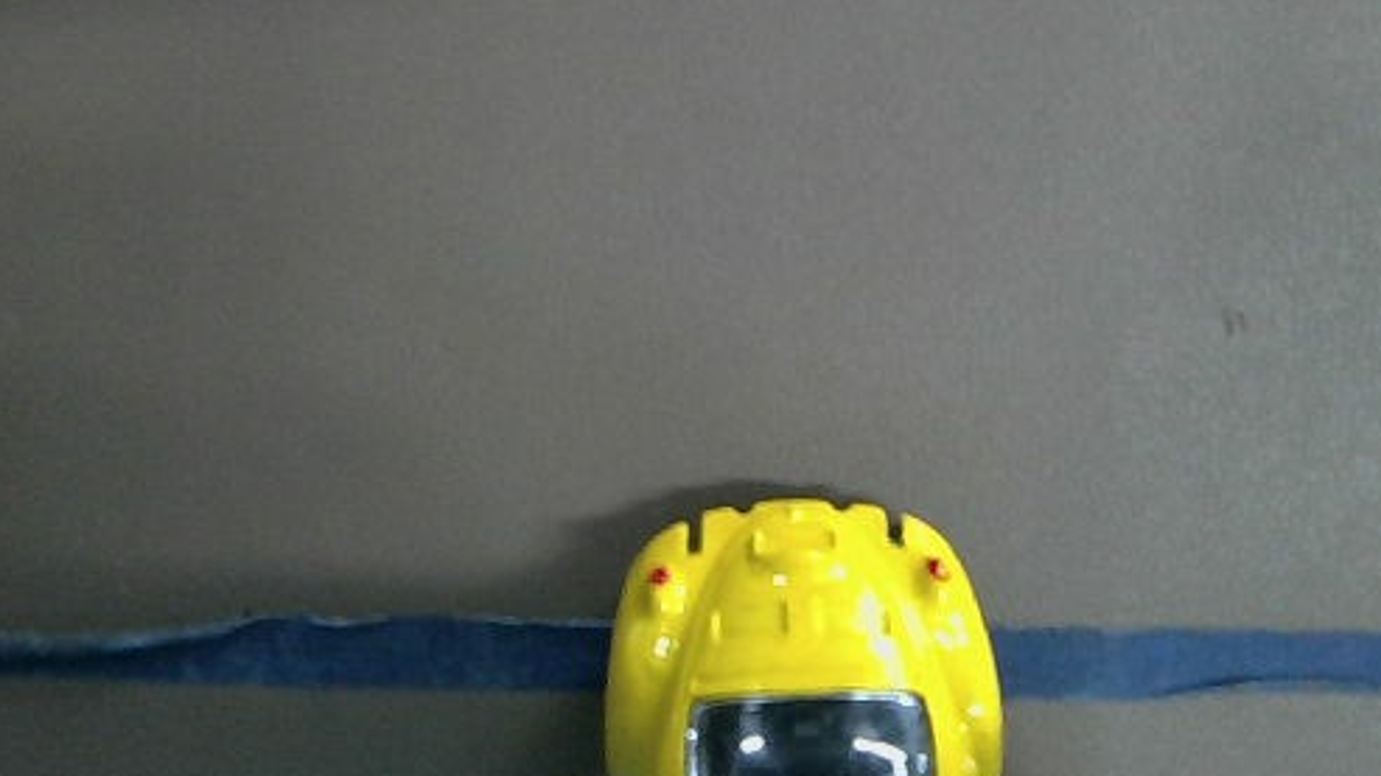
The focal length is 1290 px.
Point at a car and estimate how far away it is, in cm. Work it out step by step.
Pixel: (802, 673)
Opposite edges: (606, 725), (1004, 725)
Span in the image = 1004 - 606 = 398 px
Real span ≈ 4.5 cm
Distance = focal length * real span / span in the image = 1290 * 4.5 / 398 = 14.6 cm
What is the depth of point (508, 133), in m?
0.167
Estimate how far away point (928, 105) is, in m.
0.167
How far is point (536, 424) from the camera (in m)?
0.169
